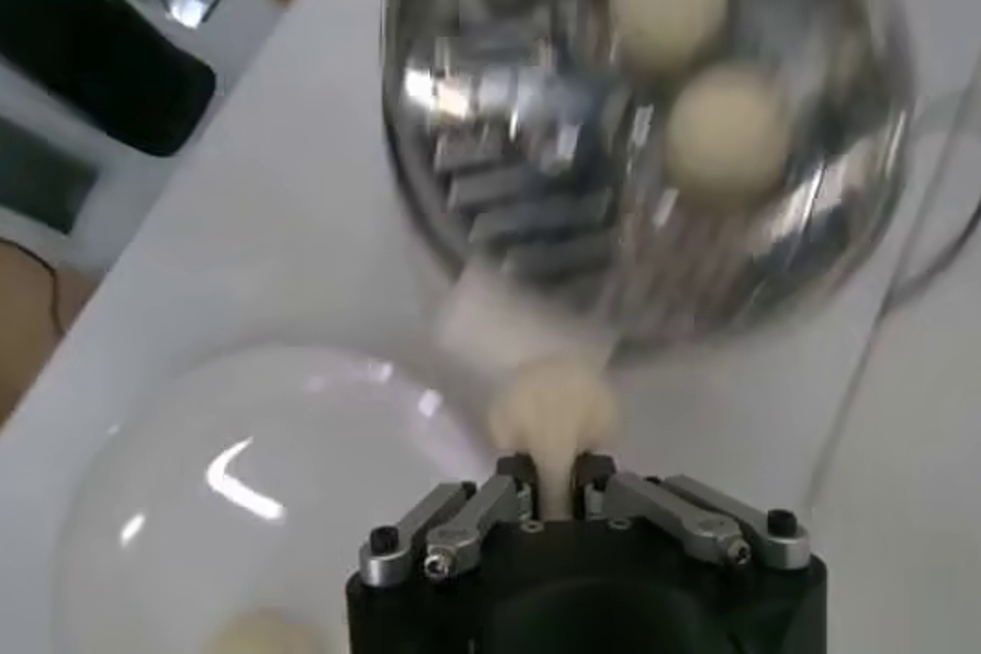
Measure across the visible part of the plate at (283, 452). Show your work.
Actual span ≈ 19.2 cm
Opposite edges: (271, 348), (271, 608)
Apparent span = 608 - 348 = 260 px
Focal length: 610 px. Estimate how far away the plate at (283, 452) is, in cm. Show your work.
Distance = focal length * actual span / apparent span = 610 * 19.2 / 260 = 45.0 cm
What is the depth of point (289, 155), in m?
0.485
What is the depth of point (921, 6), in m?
0.620
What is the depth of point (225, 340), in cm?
45.8
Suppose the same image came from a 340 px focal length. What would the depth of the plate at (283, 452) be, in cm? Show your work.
Distance = focal length * actual span / apparent span = 340 * 19.2 / 260 = 25.1 cm
